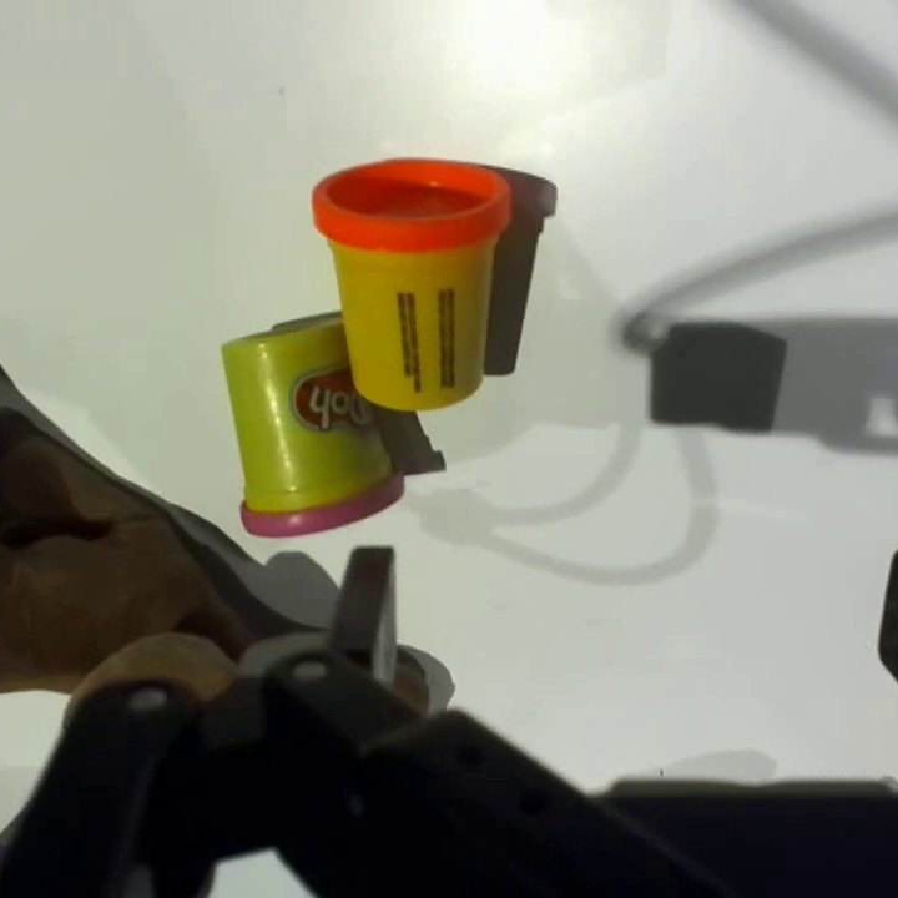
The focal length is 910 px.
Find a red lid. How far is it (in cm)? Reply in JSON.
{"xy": [402, 203], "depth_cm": 24.0}
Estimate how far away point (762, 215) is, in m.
0.24
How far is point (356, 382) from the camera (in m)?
0.26
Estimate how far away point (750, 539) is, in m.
0.28
